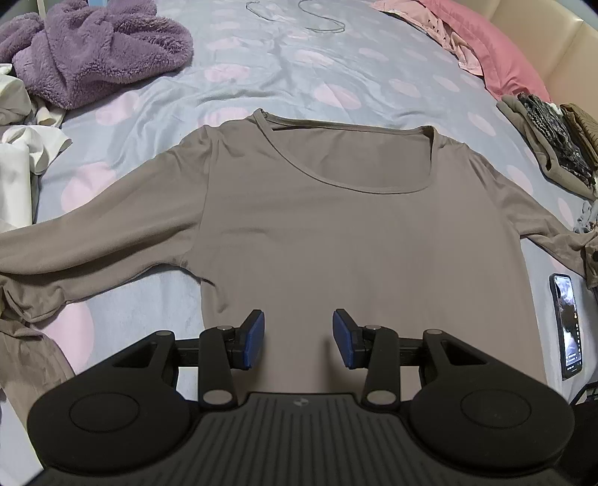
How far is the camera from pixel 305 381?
0.626ft

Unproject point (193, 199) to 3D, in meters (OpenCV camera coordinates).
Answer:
(-0.098, -0.045, 0.237)

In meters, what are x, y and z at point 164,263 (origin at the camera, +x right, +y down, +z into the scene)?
(-0.116, 0.013, 0.214)

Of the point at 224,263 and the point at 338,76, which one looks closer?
the point at 224,263

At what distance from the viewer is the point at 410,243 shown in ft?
0.86

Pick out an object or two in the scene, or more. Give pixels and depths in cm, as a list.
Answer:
- bed (299, 67): 40.7 cm

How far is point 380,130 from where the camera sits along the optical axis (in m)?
0.34

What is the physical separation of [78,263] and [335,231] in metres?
0.23

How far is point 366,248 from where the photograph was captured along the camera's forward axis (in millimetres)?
251

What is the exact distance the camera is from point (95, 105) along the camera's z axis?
0.29 m

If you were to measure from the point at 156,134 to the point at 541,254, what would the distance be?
1.830 feet

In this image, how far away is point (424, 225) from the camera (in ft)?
0.91

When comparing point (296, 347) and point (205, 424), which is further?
point (296, 347)

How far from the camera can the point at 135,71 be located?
0.971 ft

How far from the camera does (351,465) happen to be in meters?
0.04

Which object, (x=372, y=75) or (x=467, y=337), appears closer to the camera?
(x=467, y=337)

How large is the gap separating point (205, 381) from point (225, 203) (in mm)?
197

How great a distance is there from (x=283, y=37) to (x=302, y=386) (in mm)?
634
